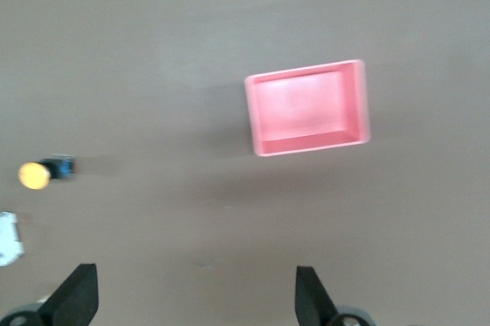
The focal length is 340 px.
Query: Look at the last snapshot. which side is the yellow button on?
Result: left
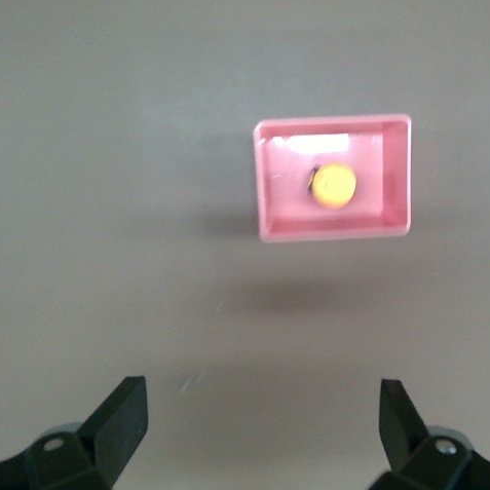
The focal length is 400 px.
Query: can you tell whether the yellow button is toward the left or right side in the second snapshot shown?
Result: right
